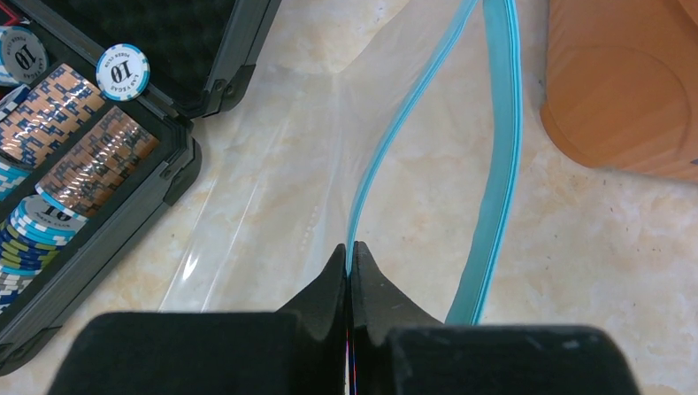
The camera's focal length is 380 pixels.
The nearer to the camera, of the spot at (673,93) and the spot at (670,198), is the spot at (673,93).
The spot at (625,119) sits 0.235 m from the camera.
Depth-wise, of the spot at (625,234) and the spot at (424,10), the nearer is the spot at (625,234).
From the look of it, the spot at (62,151) is 0.256 m from the camera.
